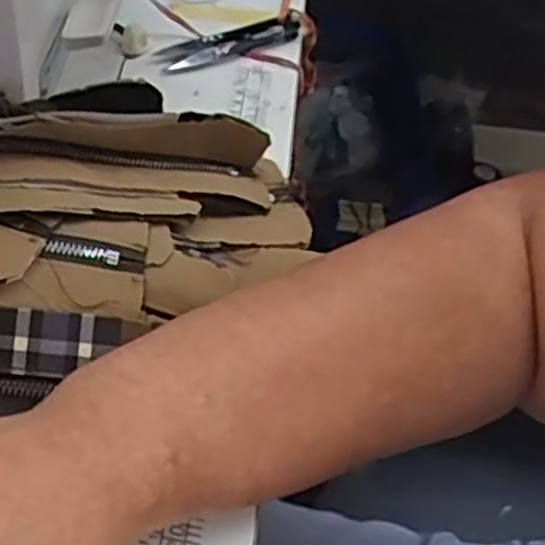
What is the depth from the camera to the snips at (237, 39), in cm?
50.9
